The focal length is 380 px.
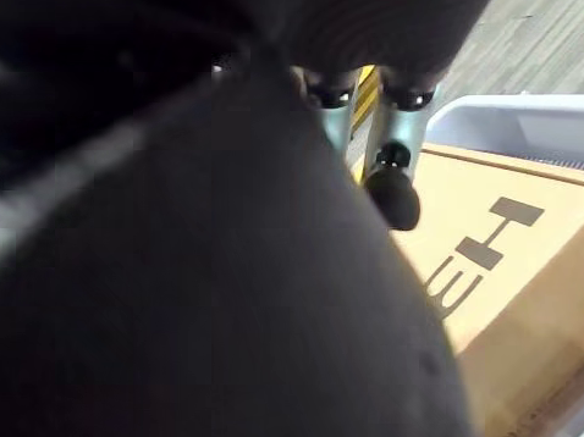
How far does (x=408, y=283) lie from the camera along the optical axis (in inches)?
2.65

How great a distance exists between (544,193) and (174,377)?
33.0 cm

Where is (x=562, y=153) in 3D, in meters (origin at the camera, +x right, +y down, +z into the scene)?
(0.278, -0.067, 0.414)

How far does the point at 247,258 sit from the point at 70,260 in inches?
0.89

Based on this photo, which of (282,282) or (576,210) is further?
(576,210)

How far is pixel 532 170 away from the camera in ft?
1.054

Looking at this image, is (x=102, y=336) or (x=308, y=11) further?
(x=308, y=11)

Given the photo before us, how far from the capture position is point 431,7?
0.073m

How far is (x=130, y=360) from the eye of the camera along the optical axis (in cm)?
4.5

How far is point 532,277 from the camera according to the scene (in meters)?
0.270

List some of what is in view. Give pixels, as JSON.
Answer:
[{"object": "yellow strip", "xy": [367, 86]}, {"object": "brown cardboard box", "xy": [534, 283]}, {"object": "pale grey plastic box", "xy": [558, 123]}]

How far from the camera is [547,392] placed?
27.8 centimetres

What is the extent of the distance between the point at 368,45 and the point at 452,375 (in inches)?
2.54

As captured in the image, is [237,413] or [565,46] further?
[565,46]

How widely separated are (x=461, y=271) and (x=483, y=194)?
3.10 inches

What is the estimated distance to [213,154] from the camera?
56 mm

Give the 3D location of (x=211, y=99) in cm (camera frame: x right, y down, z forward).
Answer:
(-1.3, -1.9, 6.0)

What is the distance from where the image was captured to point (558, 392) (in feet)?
0.914
